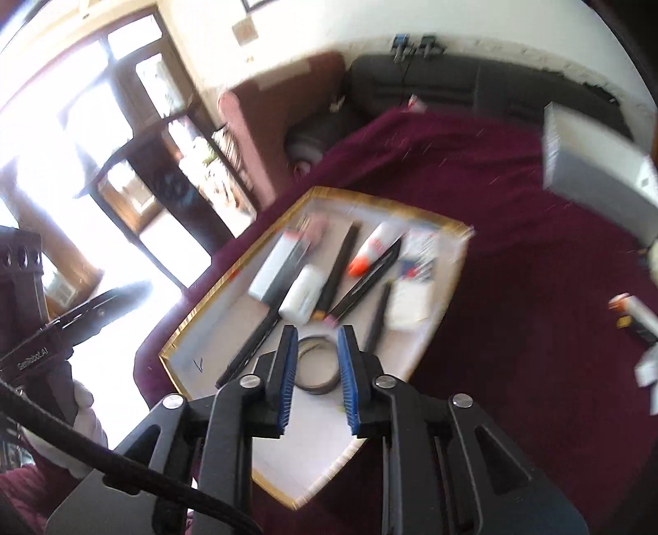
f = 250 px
- 3D dist point (292, 162) to point (159, 348) (mm): 1376
- point (292, 162)/point (159, 348) closer to camera: point (159, 348)
- point (202, 96) depth from viewpoint (mm): 2504
- point (383, 229) vs point (441, 357) closest: point (441, 357)
